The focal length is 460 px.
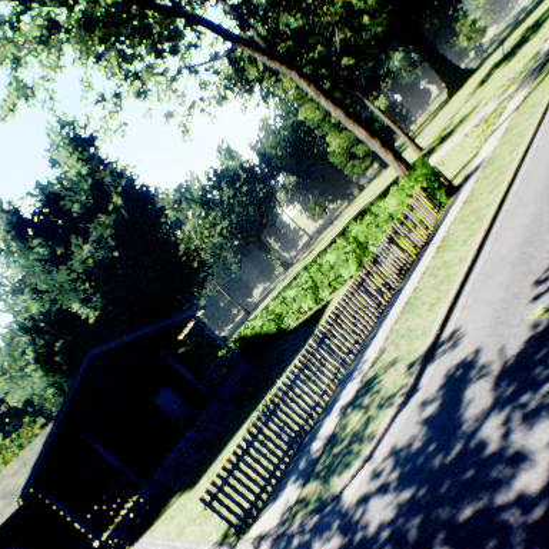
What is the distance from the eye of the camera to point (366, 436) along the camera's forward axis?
7875 millimetres

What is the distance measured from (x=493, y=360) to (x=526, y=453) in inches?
84.7

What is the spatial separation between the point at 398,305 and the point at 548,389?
726cm

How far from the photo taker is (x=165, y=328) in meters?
22.3

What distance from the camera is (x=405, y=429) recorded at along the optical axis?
282 inches

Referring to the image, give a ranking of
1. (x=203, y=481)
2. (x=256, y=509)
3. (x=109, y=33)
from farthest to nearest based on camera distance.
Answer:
(x=109, y=33)
(x=203, y=481)
(x=256, y=509)

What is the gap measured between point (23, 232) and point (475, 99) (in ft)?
128

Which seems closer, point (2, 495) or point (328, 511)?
point (328, 511)

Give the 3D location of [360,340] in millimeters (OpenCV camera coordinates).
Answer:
(2452, 1921, 12677)

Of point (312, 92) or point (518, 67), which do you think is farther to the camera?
point (518, 67)

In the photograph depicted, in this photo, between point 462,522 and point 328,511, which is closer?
point 462,522

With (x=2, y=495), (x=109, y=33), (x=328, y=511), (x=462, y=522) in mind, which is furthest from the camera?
(x=2, y=495)

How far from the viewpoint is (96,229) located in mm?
35405

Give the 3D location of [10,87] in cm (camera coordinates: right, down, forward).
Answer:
(-1143, -796, 2113)

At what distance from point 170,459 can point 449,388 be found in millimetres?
15441

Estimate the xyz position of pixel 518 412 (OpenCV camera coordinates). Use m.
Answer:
(2.96, 1.69, 5.33)

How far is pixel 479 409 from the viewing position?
5.99 metres

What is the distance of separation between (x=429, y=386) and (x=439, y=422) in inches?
48.1

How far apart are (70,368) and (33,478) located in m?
21.0

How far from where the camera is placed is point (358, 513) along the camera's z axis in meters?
6.37

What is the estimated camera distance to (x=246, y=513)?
922cm

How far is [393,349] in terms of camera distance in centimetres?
1011

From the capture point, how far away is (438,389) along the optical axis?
7.36 meters
